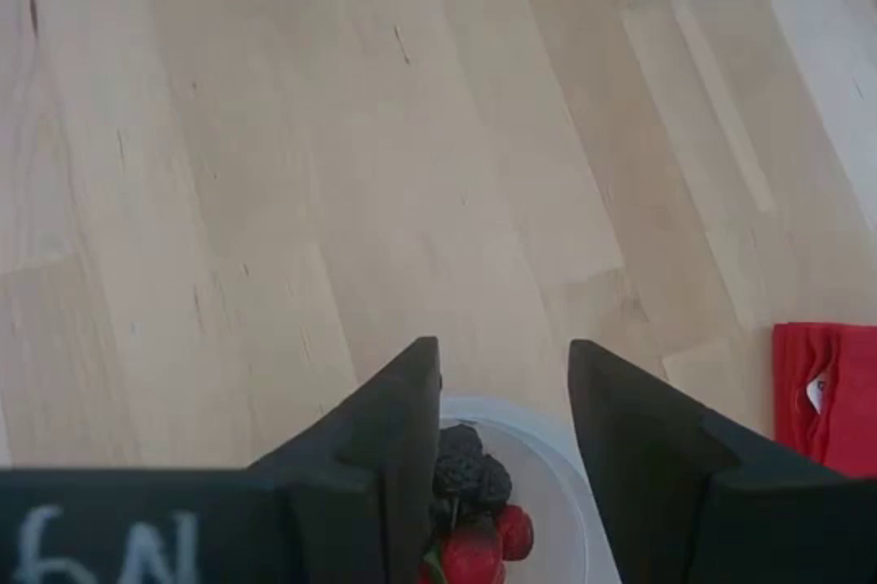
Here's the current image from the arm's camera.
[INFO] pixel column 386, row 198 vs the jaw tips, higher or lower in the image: higher
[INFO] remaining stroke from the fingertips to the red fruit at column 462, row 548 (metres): 0.05
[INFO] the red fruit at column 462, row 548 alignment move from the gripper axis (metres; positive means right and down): [-0.01, 0.10]
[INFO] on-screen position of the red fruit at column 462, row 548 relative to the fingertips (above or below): below
